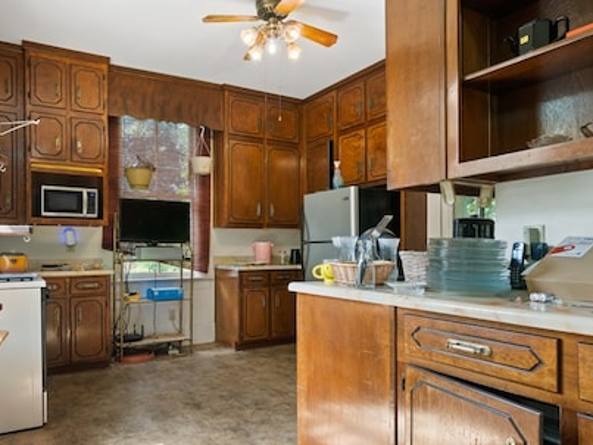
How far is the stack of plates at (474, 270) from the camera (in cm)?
166.4
